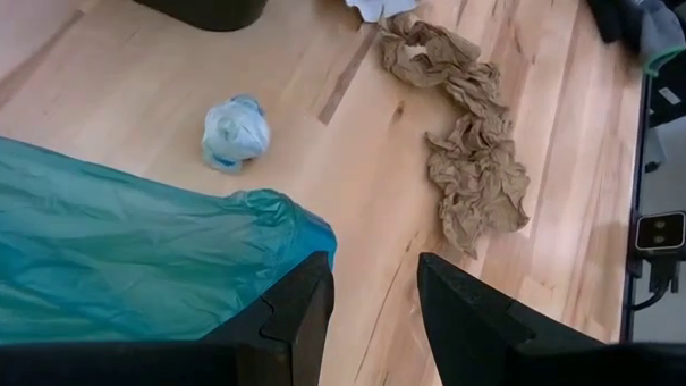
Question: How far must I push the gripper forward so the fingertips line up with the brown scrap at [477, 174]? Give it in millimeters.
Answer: 213 millimetres

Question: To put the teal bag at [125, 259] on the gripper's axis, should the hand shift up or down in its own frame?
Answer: down

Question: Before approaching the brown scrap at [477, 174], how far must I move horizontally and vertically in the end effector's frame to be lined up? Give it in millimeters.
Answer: right: 106 millimetres, down: 26 millimetres

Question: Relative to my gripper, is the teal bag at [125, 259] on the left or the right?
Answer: left

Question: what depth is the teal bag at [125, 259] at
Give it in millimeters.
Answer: 170 millimetres

